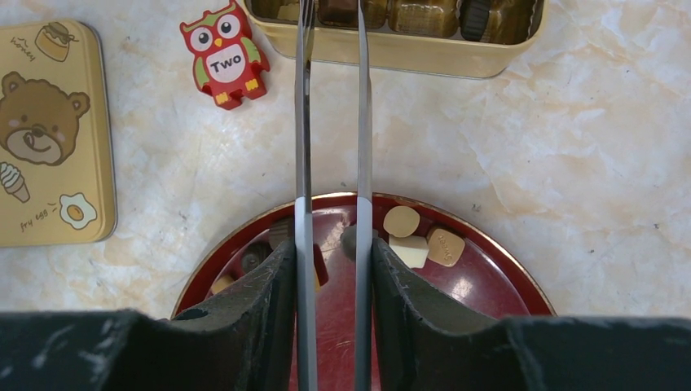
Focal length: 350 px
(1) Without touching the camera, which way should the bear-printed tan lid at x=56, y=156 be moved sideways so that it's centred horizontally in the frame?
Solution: Right.
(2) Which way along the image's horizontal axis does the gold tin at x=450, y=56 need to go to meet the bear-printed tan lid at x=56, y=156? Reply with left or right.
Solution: Left.
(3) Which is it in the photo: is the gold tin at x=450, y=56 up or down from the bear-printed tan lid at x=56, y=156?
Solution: Up.
